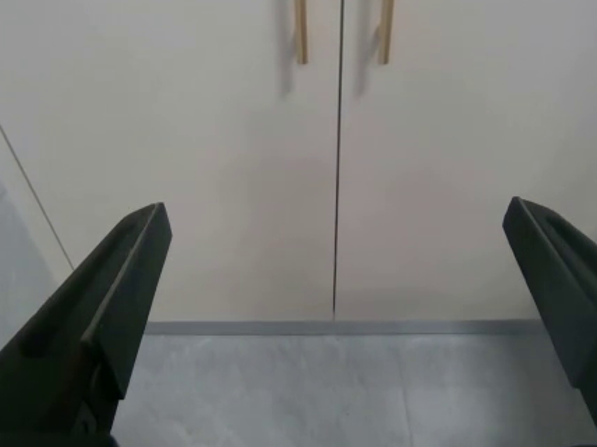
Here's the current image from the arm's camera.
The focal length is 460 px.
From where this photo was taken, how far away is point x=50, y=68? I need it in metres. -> Depth: 0.471 metres.
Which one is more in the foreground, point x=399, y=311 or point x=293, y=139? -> Closer: point x=293, y=139
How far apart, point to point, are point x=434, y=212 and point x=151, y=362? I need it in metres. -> Straight line: 0.572 metres.
